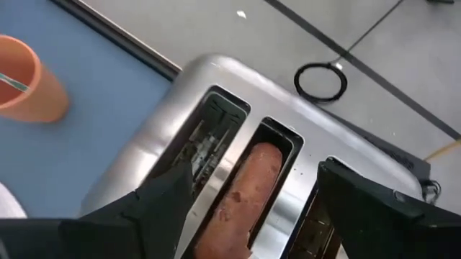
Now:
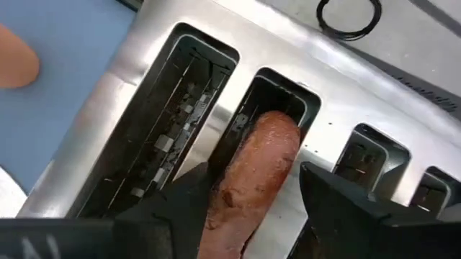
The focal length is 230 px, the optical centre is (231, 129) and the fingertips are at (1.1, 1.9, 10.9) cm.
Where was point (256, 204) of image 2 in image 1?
[256, 199]
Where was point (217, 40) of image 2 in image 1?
[236, 98]
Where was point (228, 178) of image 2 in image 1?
[235, 184]
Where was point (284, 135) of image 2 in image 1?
[270, 155]
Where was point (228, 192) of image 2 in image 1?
[237, 192]
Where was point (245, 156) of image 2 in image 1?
[246, 168]
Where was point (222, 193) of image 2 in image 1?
[232, 194]
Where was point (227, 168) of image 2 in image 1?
[234, 179]
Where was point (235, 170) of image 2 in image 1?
[240, 178]
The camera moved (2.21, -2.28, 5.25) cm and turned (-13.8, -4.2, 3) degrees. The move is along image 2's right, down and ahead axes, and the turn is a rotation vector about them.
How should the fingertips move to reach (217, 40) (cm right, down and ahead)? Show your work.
Match in image 1: (236, 98)
Lens distortion: small
Corrected for the turn = (236, 98) rotated by (13.8, 4.2, -3) degrees = (251, 38)
Shift in x = 251 − 217 = 34 px
Pixels from centre = 251 − 231 = 20 px
Depth = (focal length × move right − pixels from centre × move ahead) ÷ shift = (230 × 2.21 − 20 × 5.25) ÷ 34 = (508.3 − 105) ÷ 34 = 403.3 ÷ 34 = 11.9 cm
Right of the camera = (x − centre x) × depth ÷ focal length = (217 − 231) × 11.9 ÷ 230 = -0.7 cm
Down from the camera = (y − centre y) × depth ÷ focal length = (40 − 129) × 11.9 ÷ 230 = -4.6 cm
Offset = (right, down, depth) − fingertips = (-0.7, -4.6, 11.9) − (1.1, 1.9, 10.9) = (-1.8, -6.5, 1.0) cm
If I closed now, would that point be between the fingertips? no
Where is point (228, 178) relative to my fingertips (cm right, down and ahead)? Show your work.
Match in image 1: (235, 184)
Lens distortion: small
Corrected for the turn = (235, 184) rotated by (13.8, 4.2, -3) degrees = (253, 127)
Shift in y = 127 − 178 = -51 px
Pixels from centre = 127 − 129 = -2 px
Depth = (focal length × move down − pixels from centre × move ahead) ÷ shift = (230 × (-2.28) − (-2) × 5.25) ÷ (-51) = (-524.4 − (-10.5)) ÷ (-51) = -513.9 ÷ (-51) = 10.1 cm
Right of the camera = (x − centre x) × depth ÷ focal length = (228 − 231) × 10.1 ÷ 230 = -0.1 cm
Down from the camera = (y − centre y) × depth ÷ focal length = (178 − 129) × 10.1 ÷ 230 = 2.2 cm
Offset = (right, down, depth) − fingertips = (-0.1, 2.2, 10.1) − (1.1, 1.9, 10.9) = (-1.2, 0.3, -0.8) cm
If I closed now, would that point be between the fingertips? yes
